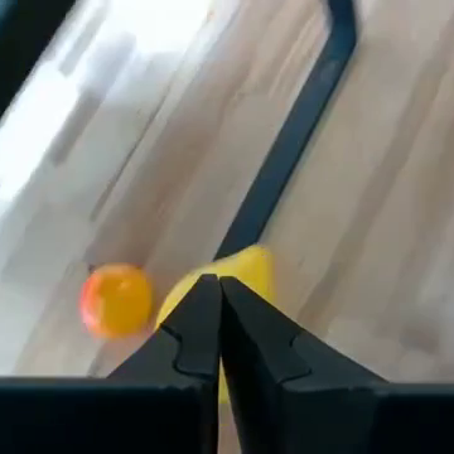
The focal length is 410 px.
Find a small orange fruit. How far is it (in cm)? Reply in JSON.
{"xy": [116, 290], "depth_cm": 17.6}
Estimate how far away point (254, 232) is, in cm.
18.5
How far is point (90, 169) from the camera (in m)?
0.250
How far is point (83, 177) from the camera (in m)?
0.250
